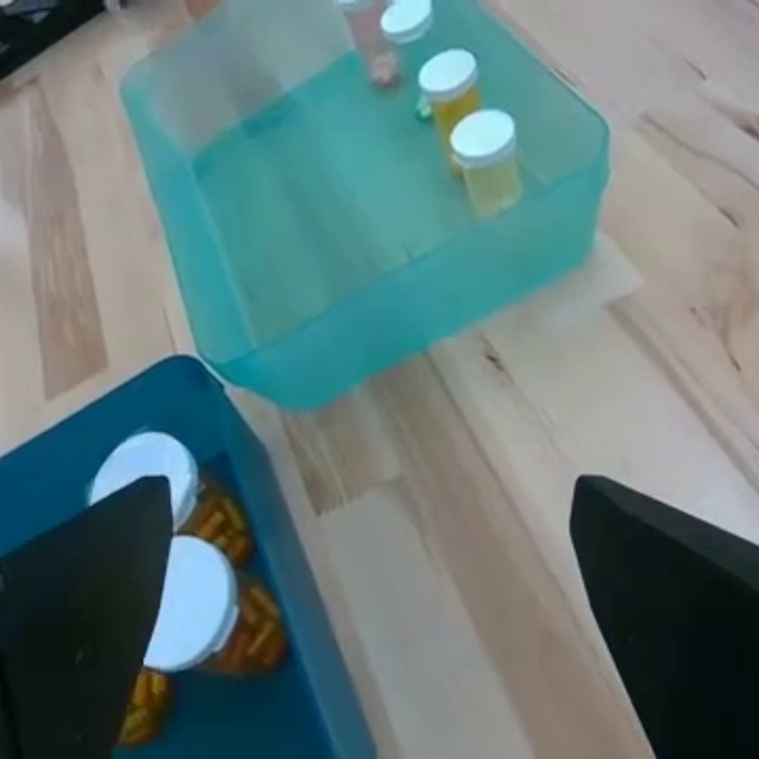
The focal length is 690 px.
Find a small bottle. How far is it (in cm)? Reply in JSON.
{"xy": [485, 133], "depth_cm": 28.9}
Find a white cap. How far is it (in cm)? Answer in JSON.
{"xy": [199, 601], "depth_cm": 23.7}
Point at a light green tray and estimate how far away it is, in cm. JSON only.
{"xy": [340, 264], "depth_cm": 37.5}
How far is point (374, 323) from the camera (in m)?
0.294
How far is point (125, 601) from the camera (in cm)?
8.8
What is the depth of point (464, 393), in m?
0.310
